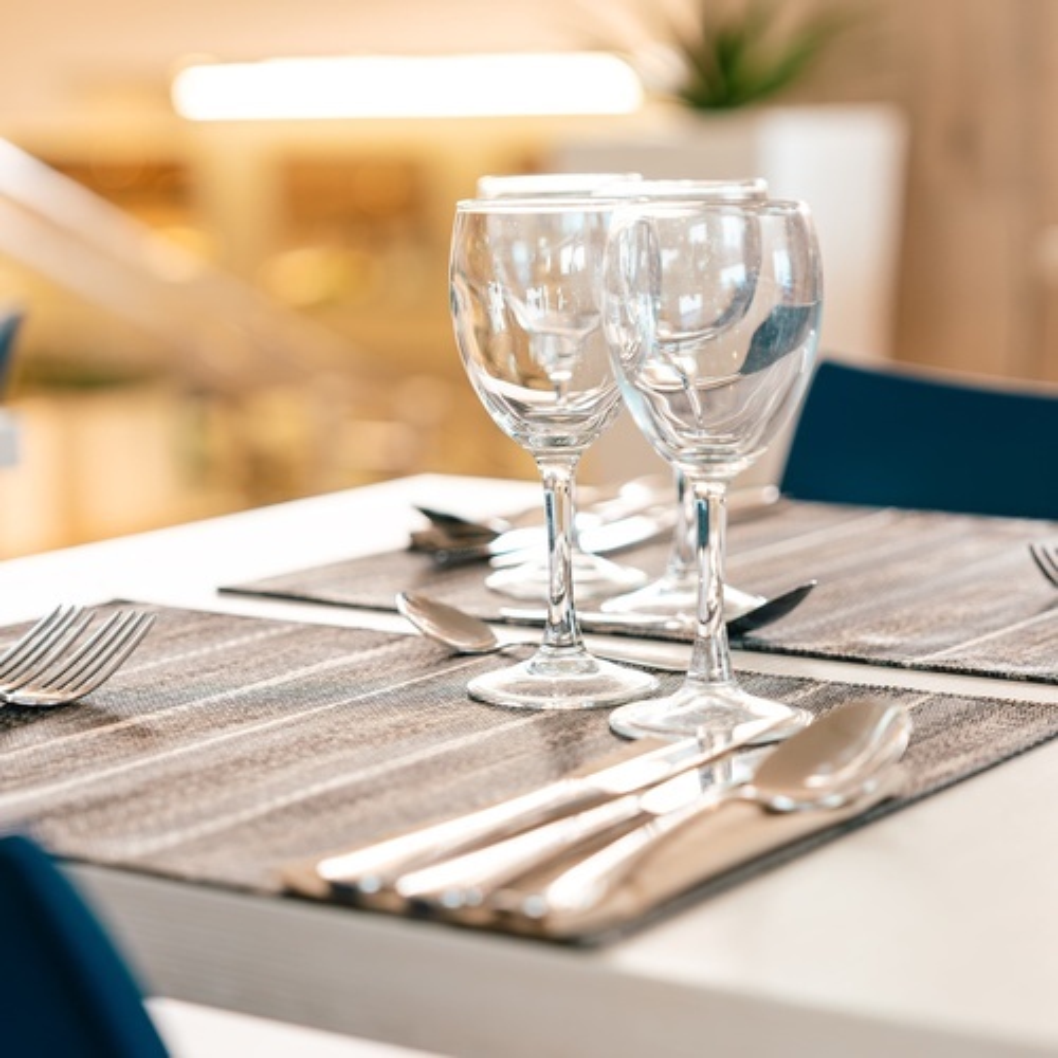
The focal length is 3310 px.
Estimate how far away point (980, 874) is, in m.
0.974
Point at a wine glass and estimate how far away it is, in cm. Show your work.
Position in the image: (709, 392)
Endpoints: (705, 731), (714, 206)
Size in pixels = √((714 − 705)² + (731 − 206)²) = 525 px
True size ≈ 17.2 cm
Depth = focal length × true size ÷ size in pixels = 3310 × 17.2 ÷ 525 = 108.4 cm
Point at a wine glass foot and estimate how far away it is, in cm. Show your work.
Position in the image: (705, 714)
Endpoints: (610, 716), (809, 714)
Size in pixels = √((809 − 610)² + (716 − 714)²) = 199 px
True size ≈ 6.7 cm
Depth = focal length × true size ÷ size in pixels = 3310 × 6.7 ÷ 199 = 111.4 cm
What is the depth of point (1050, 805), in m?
1.048
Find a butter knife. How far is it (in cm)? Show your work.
Position in the image: (519, 813)
Endpoints: (324, 881), (773, 724)
Size in pixels = √((773 − 324)² + (881 − 724)²) = 476 px
True size ≈ 14.3 cm
Depth = focal length × true size ÷ size in pixels = 3310 × 14.3 ÷ 476 = 99.4 cm
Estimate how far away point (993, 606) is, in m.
1.384
